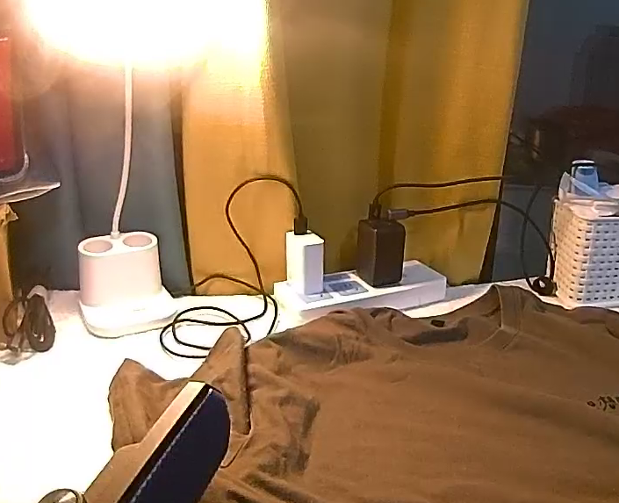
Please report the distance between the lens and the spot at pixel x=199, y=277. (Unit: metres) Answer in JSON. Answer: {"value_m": 0.629}
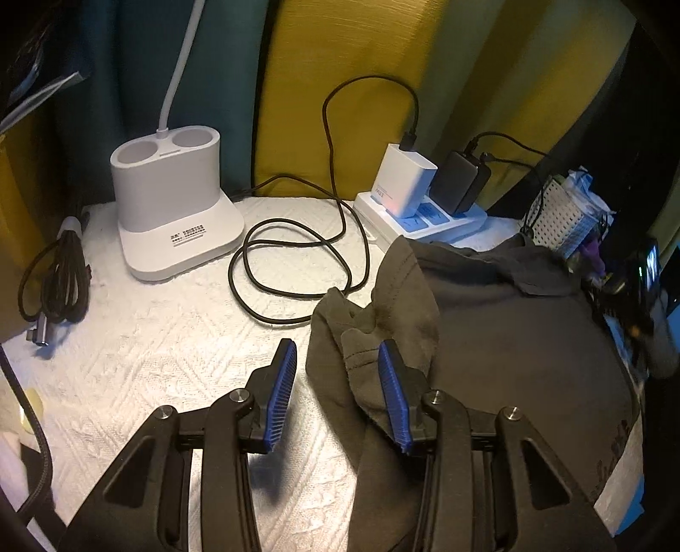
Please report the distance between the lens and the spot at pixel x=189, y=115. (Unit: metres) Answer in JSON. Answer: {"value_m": 0.150}
